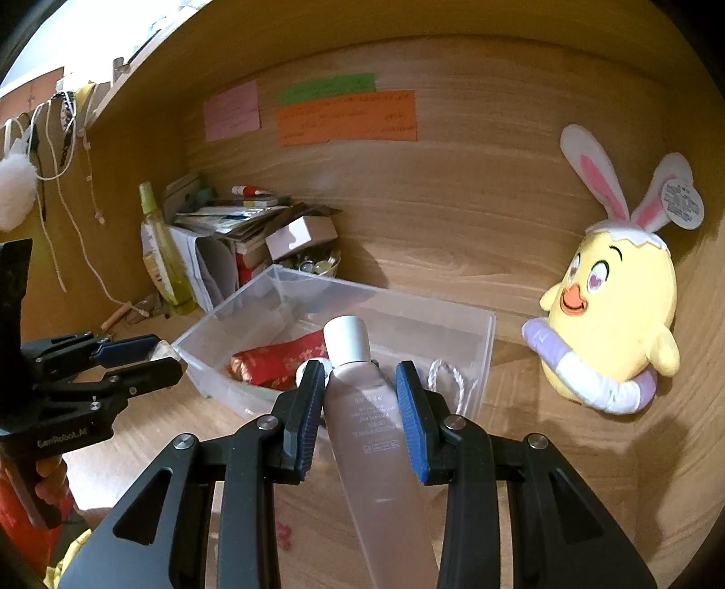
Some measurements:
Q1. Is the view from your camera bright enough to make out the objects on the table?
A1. Yes, it's well lit.

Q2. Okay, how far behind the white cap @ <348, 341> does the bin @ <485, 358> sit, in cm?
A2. Estimated 6.7 centimeters.

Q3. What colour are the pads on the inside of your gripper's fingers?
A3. The pads are blue.

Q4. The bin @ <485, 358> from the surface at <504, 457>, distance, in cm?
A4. Best guess: 14.1 centimeters.

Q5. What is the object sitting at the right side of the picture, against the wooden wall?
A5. It is a plush toy chick wearing bunny ears.

